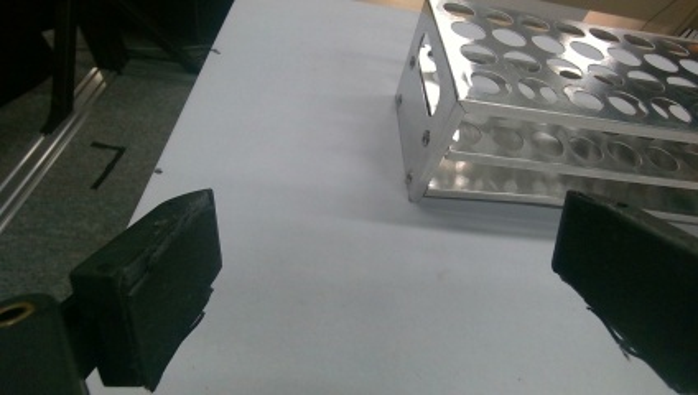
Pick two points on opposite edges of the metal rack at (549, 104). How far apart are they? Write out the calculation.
Real size ≈ 11.1 cm
Edge pixels: (543, 203), (557, 21)
Apparent size = sqrt((557 - 543)^2 + (203 - 21)^2) = 183 px
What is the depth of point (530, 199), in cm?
20.9
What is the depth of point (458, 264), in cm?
18.6
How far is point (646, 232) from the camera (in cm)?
7.1
